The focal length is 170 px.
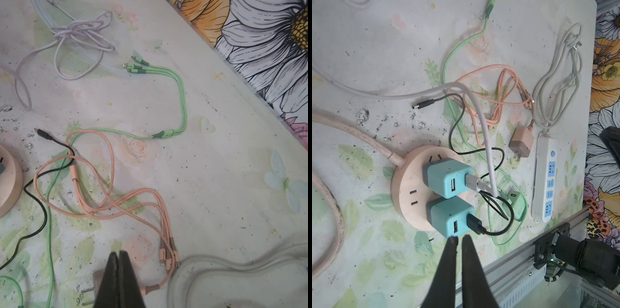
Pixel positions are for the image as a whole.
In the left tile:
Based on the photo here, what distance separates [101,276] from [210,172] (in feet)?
0.79

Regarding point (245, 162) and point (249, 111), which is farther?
point (249, 111)

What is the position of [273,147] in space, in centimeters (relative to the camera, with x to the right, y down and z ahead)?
(24.3, -1.1, 42.6)

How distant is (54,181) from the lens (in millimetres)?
226

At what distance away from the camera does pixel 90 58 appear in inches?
12.82

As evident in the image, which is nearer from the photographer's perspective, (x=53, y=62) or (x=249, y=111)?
(x=53, y=62)

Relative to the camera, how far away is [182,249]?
27.0 centimetres

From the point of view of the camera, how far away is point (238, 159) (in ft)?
1.24

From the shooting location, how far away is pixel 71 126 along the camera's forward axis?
265mm

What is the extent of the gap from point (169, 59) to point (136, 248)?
0.36 m

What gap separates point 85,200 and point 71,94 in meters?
0.17

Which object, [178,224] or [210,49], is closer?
[178,224]

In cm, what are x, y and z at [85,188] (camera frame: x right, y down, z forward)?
(-10.3, 5.0, 24.1)

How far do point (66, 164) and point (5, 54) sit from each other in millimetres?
217

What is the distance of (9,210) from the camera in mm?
192

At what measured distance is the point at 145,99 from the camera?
0.34 metres

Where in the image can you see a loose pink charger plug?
(98, 277)

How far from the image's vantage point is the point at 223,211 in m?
0.32
